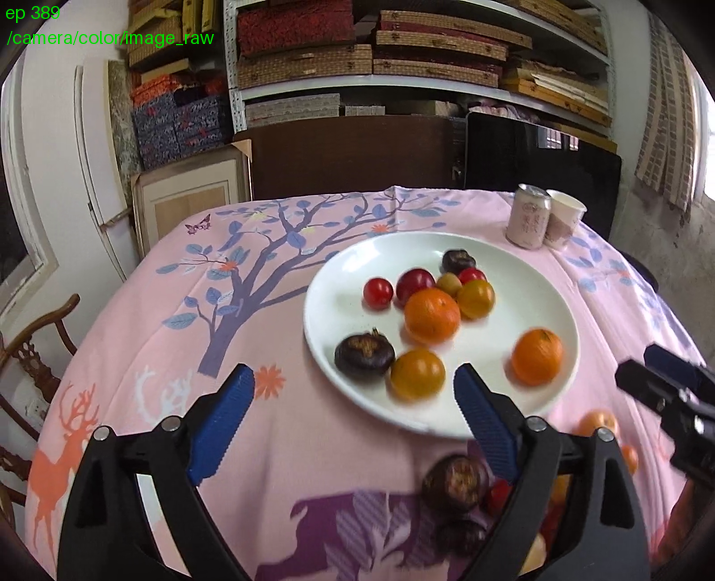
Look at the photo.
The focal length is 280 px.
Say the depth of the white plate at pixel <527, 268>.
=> Measured from the camera, the white plate at pixel <527, 268> is 26.6 cm away.
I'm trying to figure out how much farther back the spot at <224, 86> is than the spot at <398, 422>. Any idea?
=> Measured from the camera, the spot at <224, 86> sits behind the spot at <398, 422> by 71.8 cm.
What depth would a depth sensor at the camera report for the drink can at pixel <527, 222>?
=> The distance between the lens and the drink can at pixel <527, 222> is 33.7 cm.
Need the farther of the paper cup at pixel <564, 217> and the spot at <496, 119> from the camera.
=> Of the paper cup at pixel <564, 217> and the spot at <496, 119>, the one with the larger depth is the spot at <496, 119>.
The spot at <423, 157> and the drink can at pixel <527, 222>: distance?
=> The distance of the spot at <423, 157> from the drink can at pixel <527, 222> is about 77.1 cm.
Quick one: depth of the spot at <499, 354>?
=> In this image, the depth of the spot at <499, 354> is roughly 21.2 cm.
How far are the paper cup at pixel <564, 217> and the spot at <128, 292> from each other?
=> The straight-line distance between the paper cup at pixel <564, 217> and the spot at <128, 292> is 65.6 cm.
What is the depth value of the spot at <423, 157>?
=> The camera sees the spot at <423, 157> at a depth of 97.1 cm.
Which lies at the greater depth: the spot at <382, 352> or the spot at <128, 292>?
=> Comparing the spot at <128, 292> and the spot at <382, 352>, the more distant object is the spot at <128, 292>.
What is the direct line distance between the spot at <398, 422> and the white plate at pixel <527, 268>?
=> The white plate at pixel <527, 268> lies at a distance from the spot at <398, 422> of about 23.4 cm.
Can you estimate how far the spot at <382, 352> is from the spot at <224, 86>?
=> The segment joining the spot at <224, 86> and the spot at <382, 352> has a length of 132.2 cm.
